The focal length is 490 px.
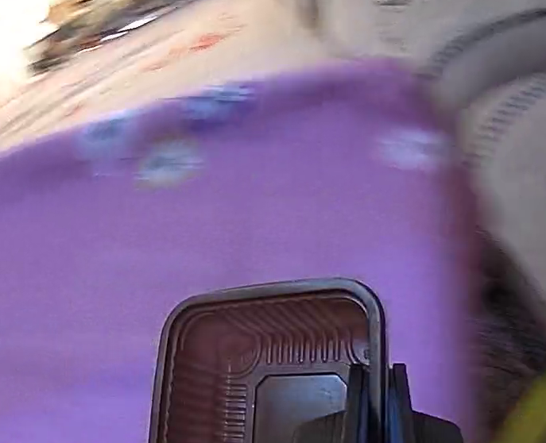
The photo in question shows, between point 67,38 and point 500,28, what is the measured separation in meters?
2.273

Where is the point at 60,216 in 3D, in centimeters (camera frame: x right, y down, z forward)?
(-17.6, -0.7, 37.4)

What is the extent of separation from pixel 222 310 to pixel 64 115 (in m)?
1.940

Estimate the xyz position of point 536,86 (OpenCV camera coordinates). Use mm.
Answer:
(400, -222, 663)

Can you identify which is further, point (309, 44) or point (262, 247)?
point (309, 44)

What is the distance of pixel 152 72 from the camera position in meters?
1.778

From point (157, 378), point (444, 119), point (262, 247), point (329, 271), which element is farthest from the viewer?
point (444, 119)

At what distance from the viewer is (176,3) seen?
2.296 meters

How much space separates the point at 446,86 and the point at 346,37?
43.0 centimetres

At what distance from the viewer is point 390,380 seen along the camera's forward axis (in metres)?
0.105

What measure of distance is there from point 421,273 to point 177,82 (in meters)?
1.544

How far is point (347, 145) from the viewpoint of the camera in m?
0.311

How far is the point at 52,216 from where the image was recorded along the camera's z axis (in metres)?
0.378

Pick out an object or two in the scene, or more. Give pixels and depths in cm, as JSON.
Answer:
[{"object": "dark brown plastic tray", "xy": [253, 376], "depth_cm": 13.6}]

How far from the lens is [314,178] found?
0.994 ft

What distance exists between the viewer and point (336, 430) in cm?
9.2

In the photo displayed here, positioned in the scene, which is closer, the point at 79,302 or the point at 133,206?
the point at 79,302

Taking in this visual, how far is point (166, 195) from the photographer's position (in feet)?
1.121
